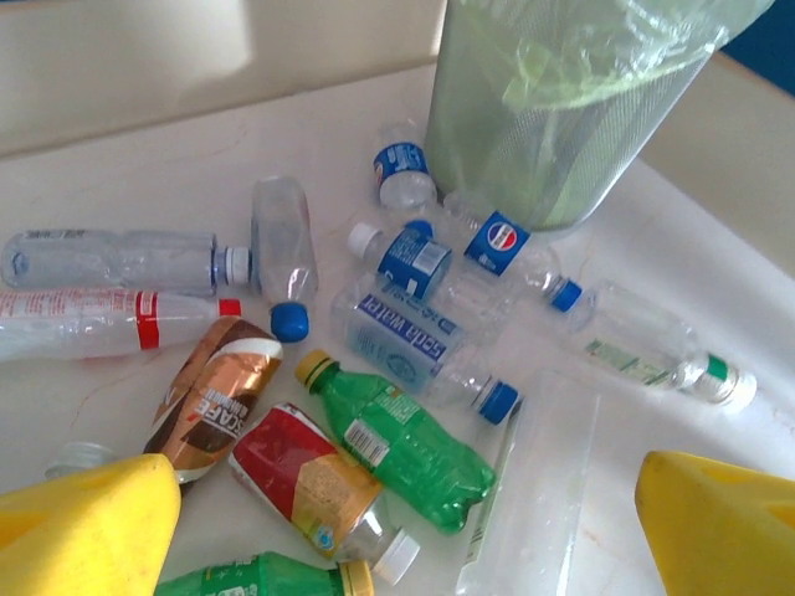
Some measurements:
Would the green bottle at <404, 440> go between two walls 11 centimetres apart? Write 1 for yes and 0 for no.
1
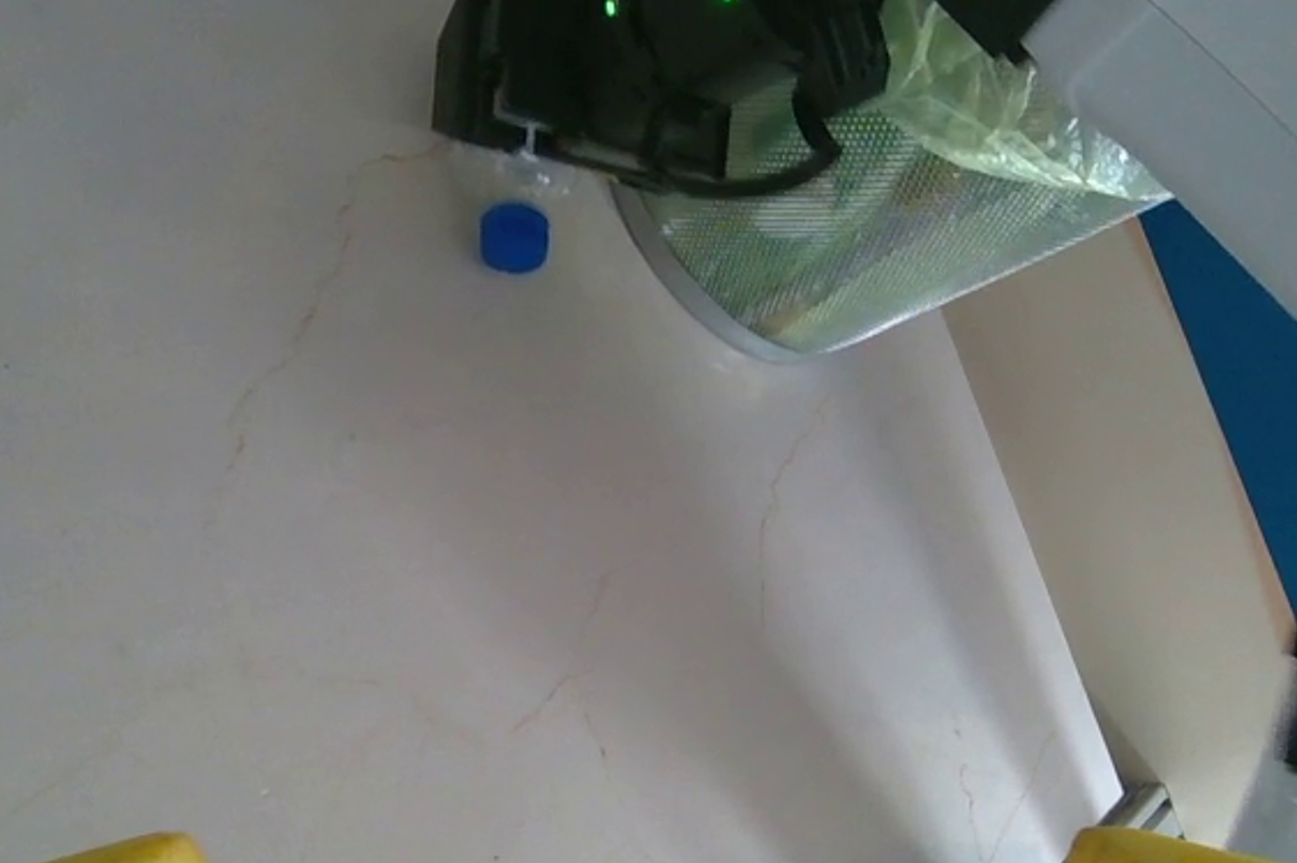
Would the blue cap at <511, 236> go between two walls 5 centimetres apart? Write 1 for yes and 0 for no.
1
